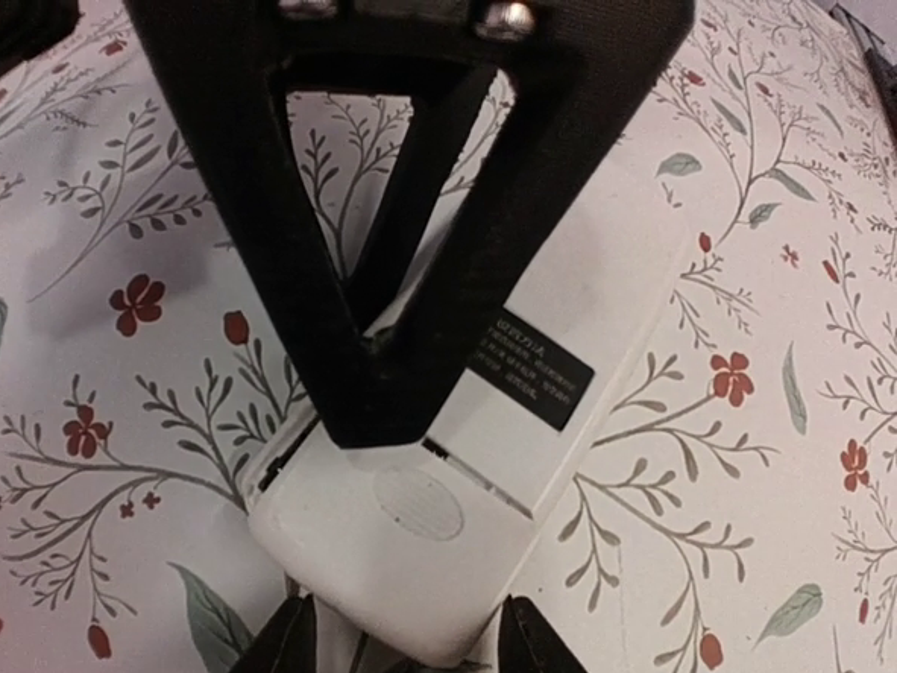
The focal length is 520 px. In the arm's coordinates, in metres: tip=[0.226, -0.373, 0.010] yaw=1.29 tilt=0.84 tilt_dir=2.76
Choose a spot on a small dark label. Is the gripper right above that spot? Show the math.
Small dark label: pixel (518, 357)
Spot straight below the gripper: (408, 624)
Gap right in the image ≈ 0.022 m
Gap up in the image ≈ 0.054 m
Image right, in the arm's axes = (cos(yaw), sin(yaw)) = (cos(1.29), sin(1.29)) = (0.277, 0.961)
Image up, in the arm's axes = (-sin(yaw), cos(yaw)) = (-0.961, 0.277)
Move = gap right × image right + gap up × image up = 0.022 × (0.277, 0.961) + 0.054 × (-0.961, 0.277) = (-0.046, 0.036) m
Target = tip + move = (0.226, -0.373) + (-0.046, 0.036) = (0.180, -0.337) m
Length of the move = √((-0.046)² + 0.036²) = 0.058 m
Lined up (within 0.02 m)? 0.058 ≥ 0.02, so no
